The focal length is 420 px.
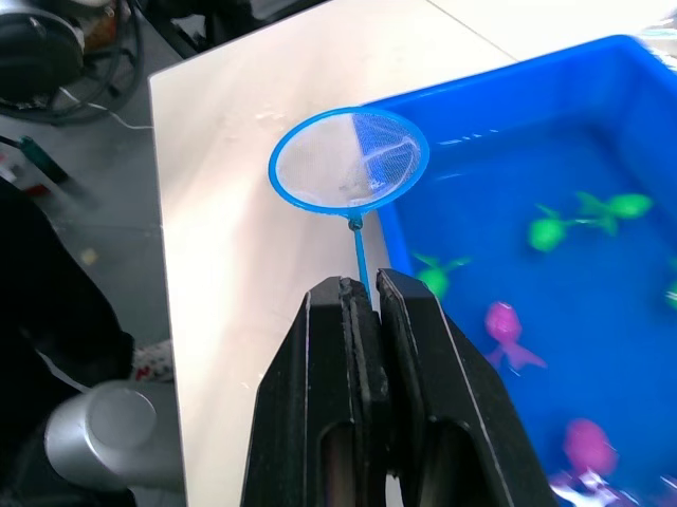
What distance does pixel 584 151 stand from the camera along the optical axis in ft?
0.951

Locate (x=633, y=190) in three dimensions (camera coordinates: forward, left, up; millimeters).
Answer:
(267, -192, 38)

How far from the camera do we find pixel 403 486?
0.063m

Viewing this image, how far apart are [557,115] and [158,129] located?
427 mm

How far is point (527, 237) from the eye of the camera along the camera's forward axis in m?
0.261

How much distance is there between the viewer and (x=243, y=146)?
1.430 ft

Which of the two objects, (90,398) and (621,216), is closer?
(621,216)

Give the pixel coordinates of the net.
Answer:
[349,160]

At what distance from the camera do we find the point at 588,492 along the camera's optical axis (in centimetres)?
17.6

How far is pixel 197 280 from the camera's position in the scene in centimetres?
34.4

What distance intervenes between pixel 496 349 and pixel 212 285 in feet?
0.725

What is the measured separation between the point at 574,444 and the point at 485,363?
0.542ft

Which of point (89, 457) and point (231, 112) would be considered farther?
point (231, 112)

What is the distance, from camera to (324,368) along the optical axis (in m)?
0.061

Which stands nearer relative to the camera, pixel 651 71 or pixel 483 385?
pixel 483 385

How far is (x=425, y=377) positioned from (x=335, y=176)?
13.2 cm

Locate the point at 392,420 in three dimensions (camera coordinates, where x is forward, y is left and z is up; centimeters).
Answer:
(6.1, -0.8, -2.5)

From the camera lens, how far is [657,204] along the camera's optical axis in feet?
0.839
